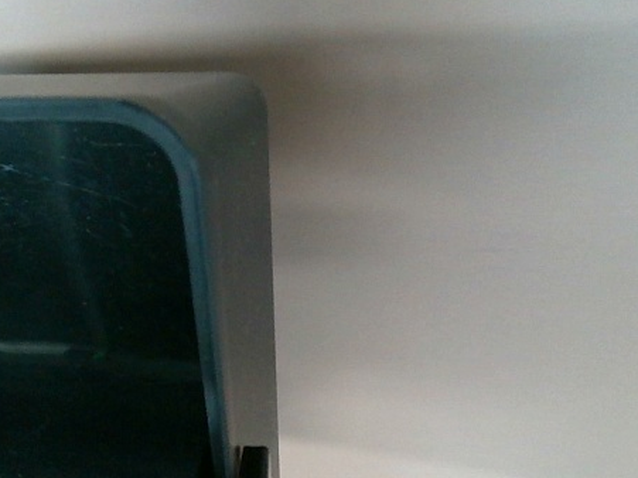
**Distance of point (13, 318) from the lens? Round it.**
about 11 inches

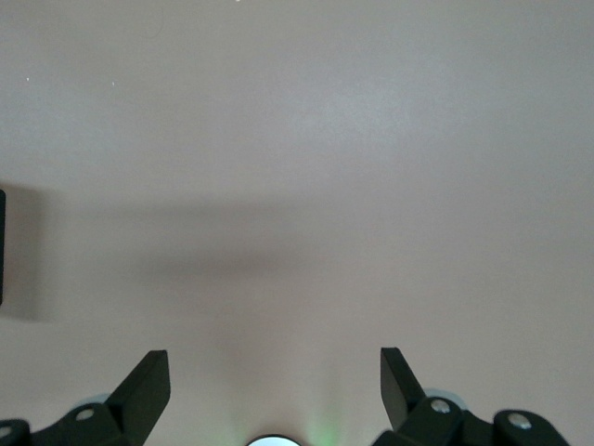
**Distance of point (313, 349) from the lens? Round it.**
about 26 inches

